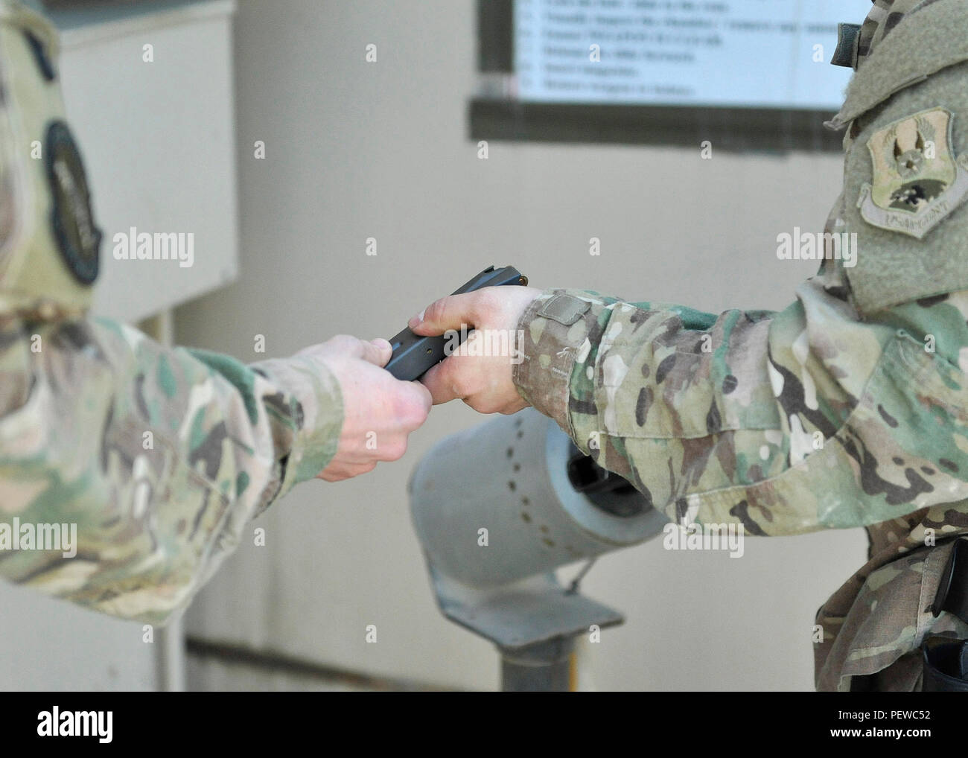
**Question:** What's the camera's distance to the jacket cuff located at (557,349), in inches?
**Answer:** ~45.2 inches.

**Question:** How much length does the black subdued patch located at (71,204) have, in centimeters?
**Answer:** ~10.3 centimeters.

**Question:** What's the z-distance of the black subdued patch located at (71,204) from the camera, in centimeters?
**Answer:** ~90.0 centimeters.

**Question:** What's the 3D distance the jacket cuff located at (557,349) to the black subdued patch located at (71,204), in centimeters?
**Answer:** ~41.0 centimeters.

